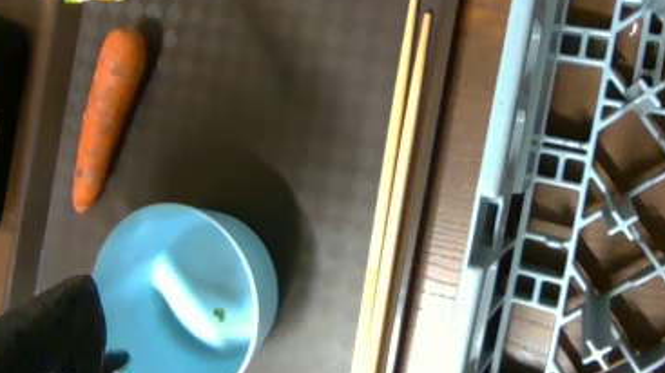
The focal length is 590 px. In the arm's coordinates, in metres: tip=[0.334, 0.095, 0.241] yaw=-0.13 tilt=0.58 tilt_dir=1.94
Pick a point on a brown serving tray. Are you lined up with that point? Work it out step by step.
Brown serving tray: pixel (254, 145)
Spot straight below the gripper: (538, 205)
Offset right in the image ≈ -0.183 m
Offset up in the image ≈ 0.033 m
Image right, in the arm's axes = (cos(yaw), sin(yaw)) = (cos(-0.13), sin(-0.13)) = (0.992, -0.130)
Image up, in the arm's axes = (-sin(yaw), cos(yaw)) = (0.130, 0.992)
Move = offset right × image right + offset up × image up = -0.183 × (0.992, -0.130) + 0.033 × (0.130, 0.992) = (-0.177, 0.057) m
Target = tip + move = (0.334, 0.095) + (-0.177, 0.057) = (0.157, 0.152) m
Length of the move = √((-0.177)² + 0.057²) = 0.186 m
Lined up (within 0.02 m)? 0.186 ≥ 0.02, so no
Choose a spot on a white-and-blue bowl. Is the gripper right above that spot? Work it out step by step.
White-and-blue bowl: pixel (185, 274)
Spot straight below the gripper: (538, 205)
Offset right in the image ≈ -0.234 m
Offset up in the image ≈ -0.055 m
Image right, in the arm's axes = (cos(yaw), sin(yaw)) = (cos(-0.13), sin(-0.13)) = (0.992, -0.130)
Image up, in the arm's axes = (-sin(yaw), cos(yaw)) = (0.130, 0.992)
Move = offset right × image right + offset up × image up = -0.234 × (0.992, -0.130) + (-0.055) × (0.130, 0.992) = (-0.239, -0.024) m
Target = tip + move = (0.334, 0.095) + (-0.239, -0.024) = (0.095, 0.071) m
Length of the move = √((-0.239)² + (-0.024)²) = 0.240 m
Lined up (within 0.02 m)? 0.240 ≥ 0.02, so no
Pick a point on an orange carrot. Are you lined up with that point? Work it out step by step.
Orange carrot: pixel (122, 64)
Spot straight below the gripper: (538, 205)
Offset right in the image ≈ -0.269 m
Offset up in the image ≈ 0.086 m
Image right, in the arm's axes = (cos(yaw), sin(yaw)) = (cos(-0.13), sin(-0.13)) = (0.992, -0.130)
Image up, in the arm's axes = (-sin(yaw), cos(yaw)) = (0.130, 0.992)
Move = offset right × image right + offset up × image up = -0.269 × (0.992, -0.130) + 0.086 × (0.130, 0.992) = (-0.256, 0.120) m
Target = tip + move = (0.334, 0.095) + (-0.256, 0.120) = (0.078, 0.215) m
Length of the move = √((-0.256)² + 0.120²) = 0.283 m
Lined up (within 0.02 m)? 0.283 ≥ 0.02, so no
